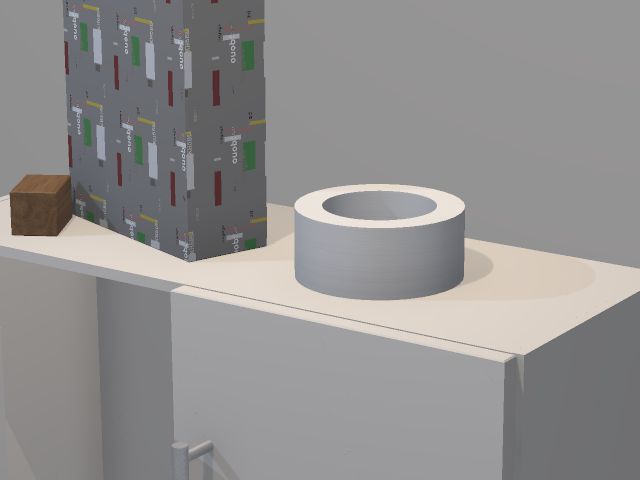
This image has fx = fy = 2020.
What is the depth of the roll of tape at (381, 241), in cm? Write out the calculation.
Physical span ≈ 11.0 cm
Edge pixels: (295, 241), (464, 241)
Apparent span = 464 - 295 = 169 px
Depth = focal length * physical span / apparent span = 2020 * 11.0 / 169 = 131.5 cm
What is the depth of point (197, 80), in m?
1.34
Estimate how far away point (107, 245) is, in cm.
141.2
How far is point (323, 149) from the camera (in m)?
4.67
